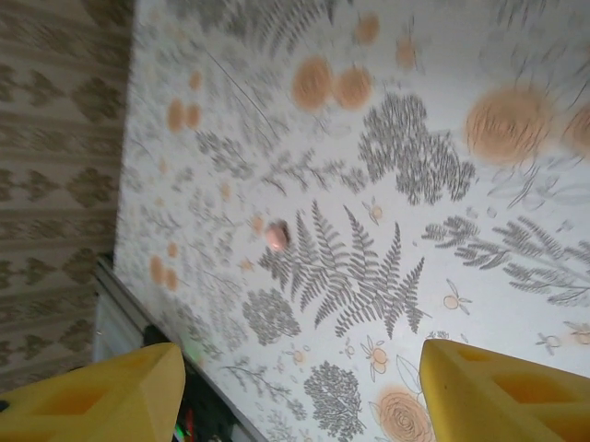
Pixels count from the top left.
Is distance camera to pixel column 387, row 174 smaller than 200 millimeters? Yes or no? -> no
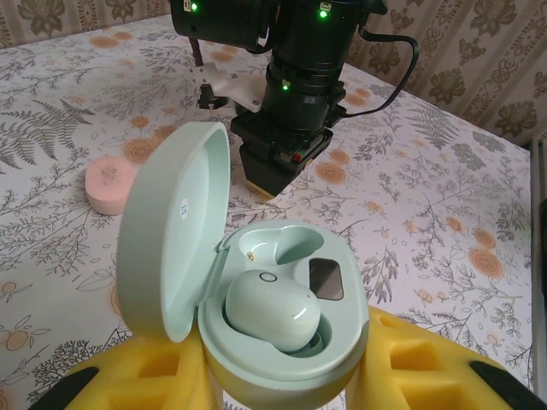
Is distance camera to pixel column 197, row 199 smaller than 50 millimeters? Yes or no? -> no
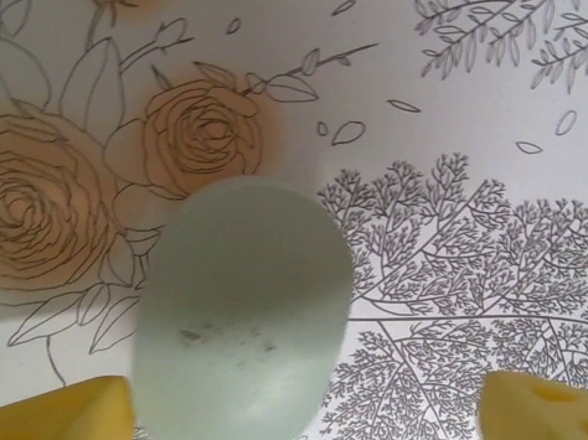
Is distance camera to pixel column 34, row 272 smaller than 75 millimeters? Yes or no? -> no
